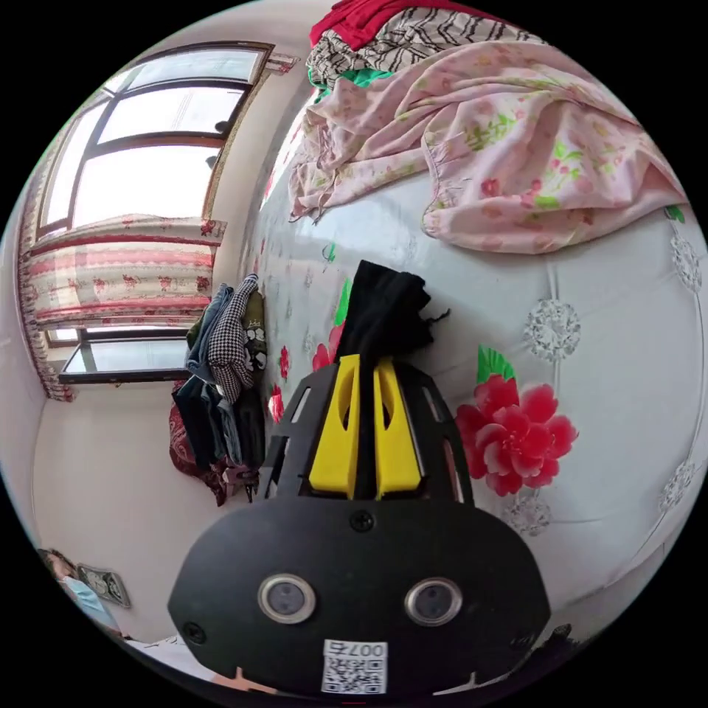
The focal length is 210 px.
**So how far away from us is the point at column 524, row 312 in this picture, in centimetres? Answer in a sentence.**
In this image, the depth of the point at column 524, row 312 is roughly 9.6 cm.

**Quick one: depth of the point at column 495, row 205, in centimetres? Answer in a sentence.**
The camera is separated from the point at column 495, row 205 by 7.8 cm.

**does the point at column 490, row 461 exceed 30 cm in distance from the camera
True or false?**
false

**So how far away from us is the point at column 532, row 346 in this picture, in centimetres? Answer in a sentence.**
In this image, the depth of the point at column 532, row 346 is roughly 9.3 cm.

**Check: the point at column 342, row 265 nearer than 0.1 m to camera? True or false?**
false

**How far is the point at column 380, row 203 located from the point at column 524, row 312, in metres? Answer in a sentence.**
The vector from the point at column 380, row 203 to the point at column 524, row 312 has a length of 0.187 m.

